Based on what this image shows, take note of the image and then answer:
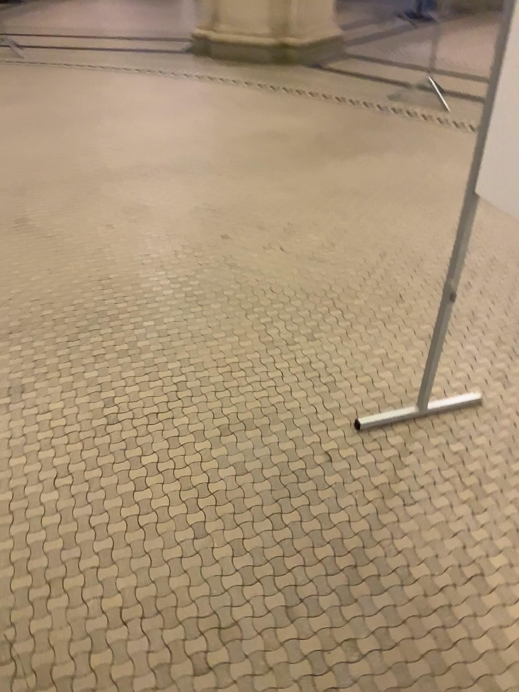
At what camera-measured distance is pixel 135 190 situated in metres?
3.19

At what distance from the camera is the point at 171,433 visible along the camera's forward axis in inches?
69.6

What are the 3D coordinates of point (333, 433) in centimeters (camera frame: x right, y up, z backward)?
(22, -26, -177)

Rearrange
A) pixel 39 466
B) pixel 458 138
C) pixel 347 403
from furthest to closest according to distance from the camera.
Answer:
pixel 458 138
pixel 347 403
pixel 39 466

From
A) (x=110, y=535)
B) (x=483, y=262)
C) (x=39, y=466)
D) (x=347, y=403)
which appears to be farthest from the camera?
(x=483, y=262)

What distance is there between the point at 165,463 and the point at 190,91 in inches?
156

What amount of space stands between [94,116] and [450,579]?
402cm

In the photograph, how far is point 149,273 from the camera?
2.51 metres

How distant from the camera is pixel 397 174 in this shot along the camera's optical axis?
11.1ft

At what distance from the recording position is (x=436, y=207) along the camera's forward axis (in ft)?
9.90

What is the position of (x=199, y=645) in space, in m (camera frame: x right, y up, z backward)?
(-0.13, -0.65, -1.27)

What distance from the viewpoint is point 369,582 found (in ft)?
4.54

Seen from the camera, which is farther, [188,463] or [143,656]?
[188,463]

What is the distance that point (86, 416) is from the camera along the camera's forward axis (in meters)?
1.82

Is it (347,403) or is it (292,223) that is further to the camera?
(292,223)

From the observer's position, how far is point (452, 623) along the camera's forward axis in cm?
131

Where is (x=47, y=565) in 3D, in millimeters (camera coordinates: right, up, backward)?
(-515, -534, -1428)

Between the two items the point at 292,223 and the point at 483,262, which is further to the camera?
the point at 292,223

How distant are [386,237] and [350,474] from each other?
1454 millimetres

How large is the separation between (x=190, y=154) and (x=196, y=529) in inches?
107

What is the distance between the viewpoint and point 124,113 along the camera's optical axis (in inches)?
170

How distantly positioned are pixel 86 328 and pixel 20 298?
387 millimetres

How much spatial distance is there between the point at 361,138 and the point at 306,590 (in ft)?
10.6
